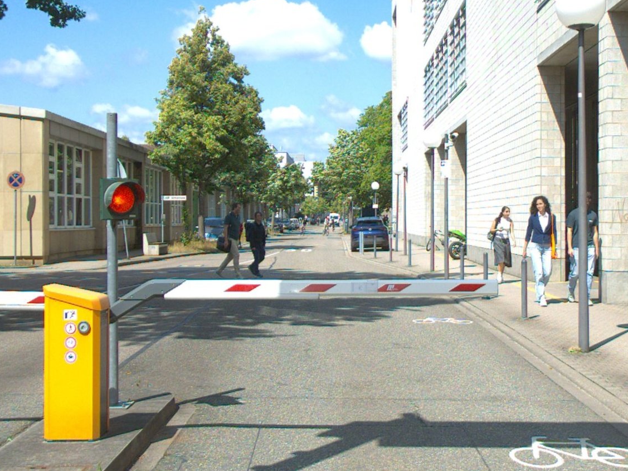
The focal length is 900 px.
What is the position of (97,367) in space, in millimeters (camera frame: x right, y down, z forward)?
(-1322, 768, 5604)

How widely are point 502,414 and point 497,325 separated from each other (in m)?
5.92

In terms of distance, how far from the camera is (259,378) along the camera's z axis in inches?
335

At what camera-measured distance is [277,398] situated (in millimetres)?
7675

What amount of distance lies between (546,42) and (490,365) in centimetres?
1194

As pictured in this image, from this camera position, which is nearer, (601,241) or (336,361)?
(336,361)

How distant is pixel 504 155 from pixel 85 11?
38.3ft

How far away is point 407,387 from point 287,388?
108 centimetres

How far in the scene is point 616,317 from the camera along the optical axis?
42.6 feet

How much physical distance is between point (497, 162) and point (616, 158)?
10.6m

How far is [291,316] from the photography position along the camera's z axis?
13.7m

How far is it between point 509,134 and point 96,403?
778 inches

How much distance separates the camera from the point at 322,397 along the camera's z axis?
25.6 feet

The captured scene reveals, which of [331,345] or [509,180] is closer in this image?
[331,345]

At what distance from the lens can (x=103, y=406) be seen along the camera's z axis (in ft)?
18.5

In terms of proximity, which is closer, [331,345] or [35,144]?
[331,345]

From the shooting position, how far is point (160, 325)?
12415mm

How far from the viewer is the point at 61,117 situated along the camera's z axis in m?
32.5

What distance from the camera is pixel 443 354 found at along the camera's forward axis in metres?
10.0

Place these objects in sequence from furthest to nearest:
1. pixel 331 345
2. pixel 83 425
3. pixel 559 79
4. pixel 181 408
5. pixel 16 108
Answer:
1. pixel 16 108
2. pixel 559 79
3. pixel 331 345
4. pixel 181 408
5. pixel 83 425

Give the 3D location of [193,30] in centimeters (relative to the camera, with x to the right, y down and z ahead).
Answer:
(-617, -1003, 4638)

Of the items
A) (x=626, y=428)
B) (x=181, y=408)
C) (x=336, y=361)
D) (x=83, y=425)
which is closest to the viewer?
(x=83, y=425)

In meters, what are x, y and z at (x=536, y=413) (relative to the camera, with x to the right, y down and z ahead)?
(1.75, 1.34, 7.02)
